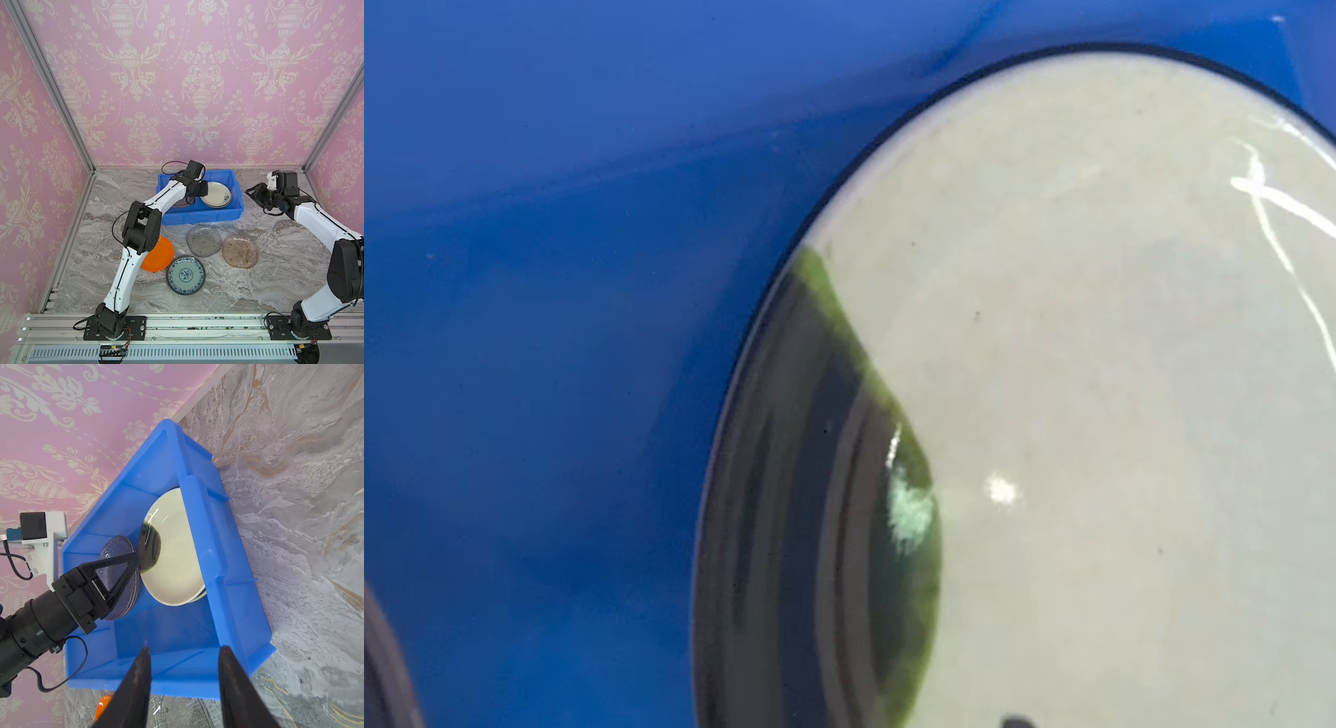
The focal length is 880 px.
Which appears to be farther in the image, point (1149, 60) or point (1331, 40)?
point (1331, 40)

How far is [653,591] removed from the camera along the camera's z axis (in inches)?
5.57

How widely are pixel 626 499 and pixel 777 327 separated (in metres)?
0.044

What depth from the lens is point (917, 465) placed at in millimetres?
134

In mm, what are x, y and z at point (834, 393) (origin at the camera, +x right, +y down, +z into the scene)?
(-2, 3, 124)

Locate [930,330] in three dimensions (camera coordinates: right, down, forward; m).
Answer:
(0.013, -0.005, 0.134)

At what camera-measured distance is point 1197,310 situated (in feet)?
0.503

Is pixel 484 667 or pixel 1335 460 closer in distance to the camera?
pixel 484 667

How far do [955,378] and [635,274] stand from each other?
53 mm

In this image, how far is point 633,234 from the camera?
14.2cm

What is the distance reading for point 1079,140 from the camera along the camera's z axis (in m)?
0.136

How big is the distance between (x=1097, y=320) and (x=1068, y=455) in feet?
0.071

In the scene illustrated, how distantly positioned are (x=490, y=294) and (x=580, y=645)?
0.165ft

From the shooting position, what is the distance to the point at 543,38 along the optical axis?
3.51 inches

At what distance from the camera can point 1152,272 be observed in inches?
5.90

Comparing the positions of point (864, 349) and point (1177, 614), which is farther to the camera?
point (1177, 614)

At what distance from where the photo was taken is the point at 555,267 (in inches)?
5.47

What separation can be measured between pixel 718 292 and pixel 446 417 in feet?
0.140

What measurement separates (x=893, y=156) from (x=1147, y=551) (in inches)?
3.02

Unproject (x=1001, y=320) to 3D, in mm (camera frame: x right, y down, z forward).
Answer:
(25, -7, 140)

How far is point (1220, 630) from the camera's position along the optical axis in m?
0.152
